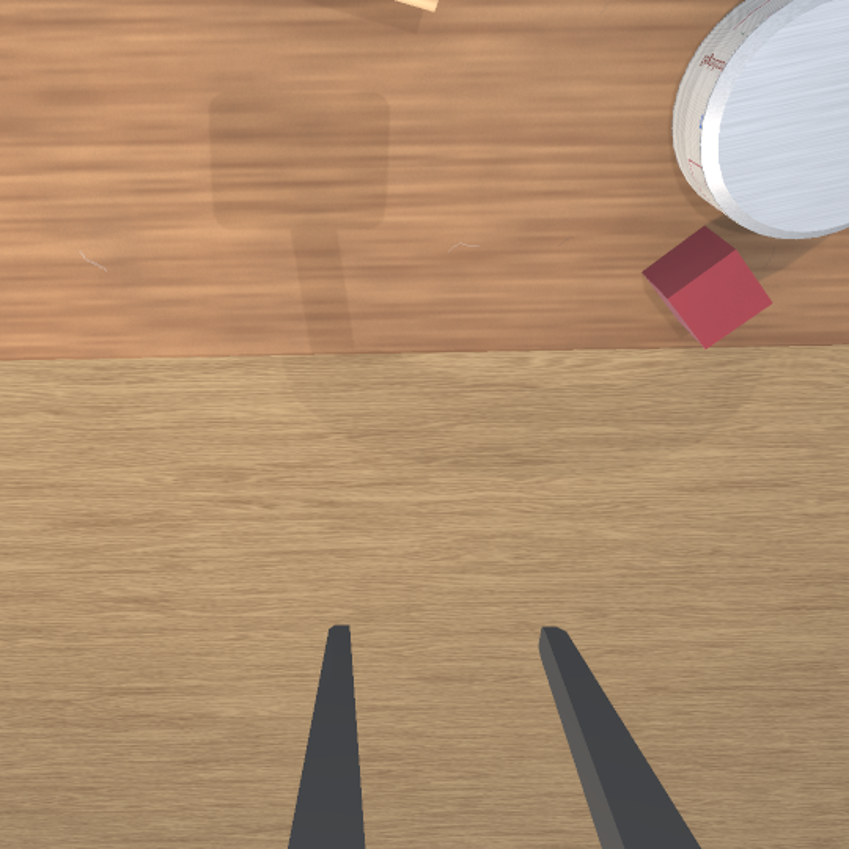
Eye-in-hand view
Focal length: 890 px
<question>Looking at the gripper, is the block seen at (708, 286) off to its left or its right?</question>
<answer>right</answer>
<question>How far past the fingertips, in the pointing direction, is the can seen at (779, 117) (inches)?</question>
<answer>approx. 8.3 in</answer>
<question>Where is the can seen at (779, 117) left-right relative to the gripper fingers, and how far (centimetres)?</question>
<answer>right 13.9 cm</answer>
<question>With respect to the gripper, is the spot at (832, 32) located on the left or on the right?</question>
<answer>right</answer>
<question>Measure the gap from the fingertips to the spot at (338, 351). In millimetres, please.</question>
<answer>approx. 257 mm</answer>
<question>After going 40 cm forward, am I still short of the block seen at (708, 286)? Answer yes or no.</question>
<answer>no</answer>
